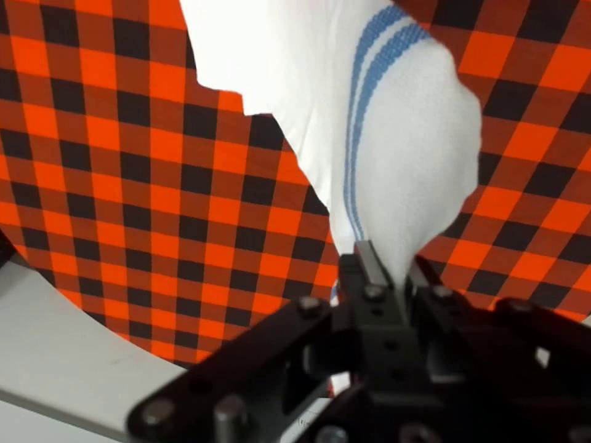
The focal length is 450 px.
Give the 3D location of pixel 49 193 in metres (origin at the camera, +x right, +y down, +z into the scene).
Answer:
(-0.348, -0.040, 0.639)

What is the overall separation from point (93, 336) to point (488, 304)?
1420 millimetres

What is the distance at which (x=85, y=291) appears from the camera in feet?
2.449

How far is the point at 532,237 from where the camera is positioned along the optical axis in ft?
1.816

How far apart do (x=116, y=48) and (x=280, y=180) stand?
0.238 meters

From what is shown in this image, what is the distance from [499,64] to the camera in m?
0.450

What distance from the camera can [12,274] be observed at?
66.01 inches

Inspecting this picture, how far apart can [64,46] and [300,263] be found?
392mm

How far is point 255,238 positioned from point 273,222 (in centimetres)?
4.0

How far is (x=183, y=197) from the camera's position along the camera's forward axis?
60.4cm

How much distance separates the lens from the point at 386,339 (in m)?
0.101

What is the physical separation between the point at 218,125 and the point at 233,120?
2.1 cm

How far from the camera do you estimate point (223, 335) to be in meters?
0.753

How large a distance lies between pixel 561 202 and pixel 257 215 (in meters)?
0.367

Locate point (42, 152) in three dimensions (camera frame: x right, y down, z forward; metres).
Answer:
(-0.337, -0.091, 0.601)

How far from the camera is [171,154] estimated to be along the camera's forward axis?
0.569m

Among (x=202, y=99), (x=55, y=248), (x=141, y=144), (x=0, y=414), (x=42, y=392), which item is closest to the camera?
(x=202, y=99)

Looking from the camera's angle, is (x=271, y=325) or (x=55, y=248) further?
(x=55, y=248)

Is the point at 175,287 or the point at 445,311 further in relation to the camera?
the point at 175,287

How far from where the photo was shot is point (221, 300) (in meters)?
0.707

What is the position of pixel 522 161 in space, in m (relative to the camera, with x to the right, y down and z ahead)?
(0.252, -0.067, 0.502)

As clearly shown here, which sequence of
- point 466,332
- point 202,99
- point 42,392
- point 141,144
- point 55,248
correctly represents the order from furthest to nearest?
point 42,392
point 55,248
point 141,144
point 202,99
point 466,332

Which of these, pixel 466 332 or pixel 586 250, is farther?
pixel 586 250
